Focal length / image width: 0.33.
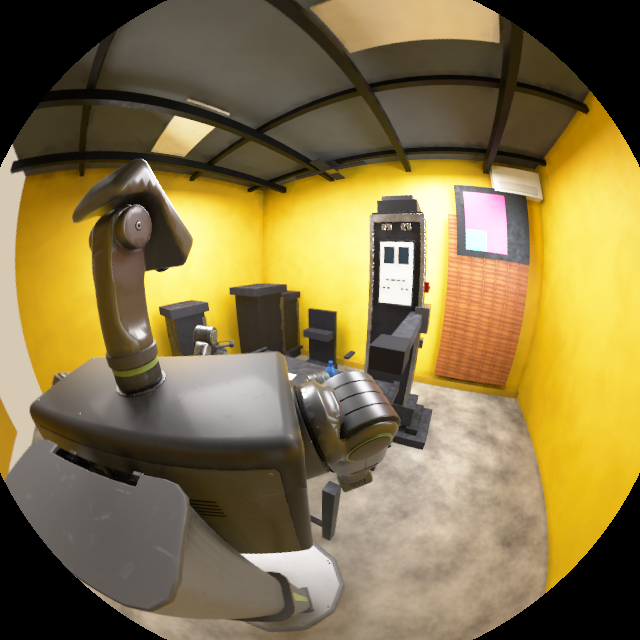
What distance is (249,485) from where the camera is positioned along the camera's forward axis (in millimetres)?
124

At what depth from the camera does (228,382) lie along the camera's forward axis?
0.201 meters

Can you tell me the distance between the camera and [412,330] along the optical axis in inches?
39.23

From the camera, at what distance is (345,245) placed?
109.49 inches

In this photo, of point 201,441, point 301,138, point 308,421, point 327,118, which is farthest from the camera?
point 301,138

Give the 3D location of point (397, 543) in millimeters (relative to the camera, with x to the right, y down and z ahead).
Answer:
(457, 1318, 699)

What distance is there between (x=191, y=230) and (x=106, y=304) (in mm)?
3021

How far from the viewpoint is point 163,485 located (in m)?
0.080

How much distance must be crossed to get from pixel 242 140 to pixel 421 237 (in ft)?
6.300

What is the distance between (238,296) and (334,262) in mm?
1419

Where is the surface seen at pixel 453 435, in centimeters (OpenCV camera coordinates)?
(126.5, 109.4, 154.3)

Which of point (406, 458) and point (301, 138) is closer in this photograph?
point (406, 458)

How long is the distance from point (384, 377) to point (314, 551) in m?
1.348

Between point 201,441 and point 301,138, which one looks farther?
point 301,138

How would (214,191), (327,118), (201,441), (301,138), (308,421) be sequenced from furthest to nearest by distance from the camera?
(214,191) → (301,138) → (327,118) → (308,421) → (201,441)

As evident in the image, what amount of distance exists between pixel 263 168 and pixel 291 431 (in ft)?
10.605

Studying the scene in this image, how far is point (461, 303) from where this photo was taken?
204.9cm

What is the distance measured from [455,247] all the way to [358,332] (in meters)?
1.711

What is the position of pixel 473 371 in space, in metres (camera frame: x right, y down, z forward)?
(1.871, 0.628, 2.088)

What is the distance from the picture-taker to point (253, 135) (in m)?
1.364

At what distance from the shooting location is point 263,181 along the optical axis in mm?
2631

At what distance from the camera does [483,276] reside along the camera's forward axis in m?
1.831

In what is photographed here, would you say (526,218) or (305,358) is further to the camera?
(305,358)
